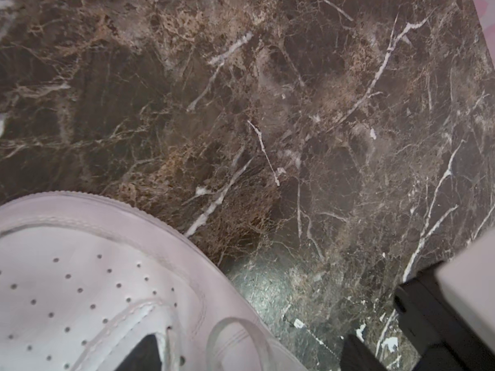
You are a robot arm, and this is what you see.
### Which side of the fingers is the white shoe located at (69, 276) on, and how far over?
Left: 7.3cm.

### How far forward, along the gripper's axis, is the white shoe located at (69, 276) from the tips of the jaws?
2.7cm.

